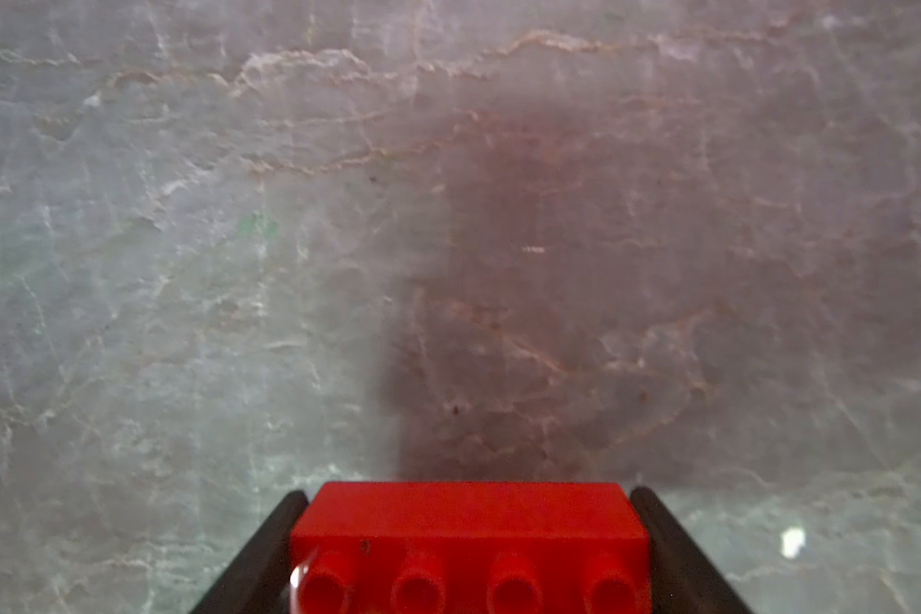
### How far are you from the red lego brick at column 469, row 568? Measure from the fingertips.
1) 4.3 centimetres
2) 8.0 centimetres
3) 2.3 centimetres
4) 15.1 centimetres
3) 2.3 centimetres

